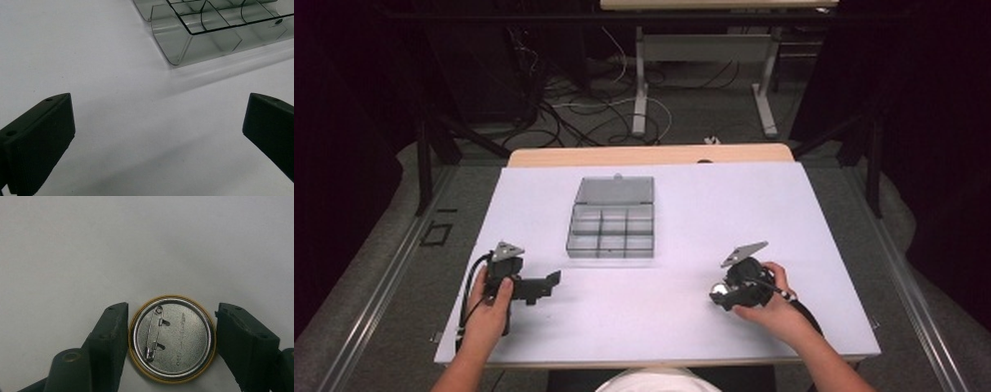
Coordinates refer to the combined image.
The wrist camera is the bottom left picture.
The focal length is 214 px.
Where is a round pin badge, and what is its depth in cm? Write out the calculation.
Pixel: (172, 338)
Endpoints: (129, 339), (215, 339)
Size in the image = 215 - 129 = 86 px
Real size ≈ 3.8 cm
Distance = focal length * real size / size in the image = 214 * 3.8 / 86 = 9.5 cm
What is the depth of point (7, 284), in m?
0.127
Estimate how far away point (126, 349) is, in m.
0.094
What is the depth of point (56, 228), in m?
0.135
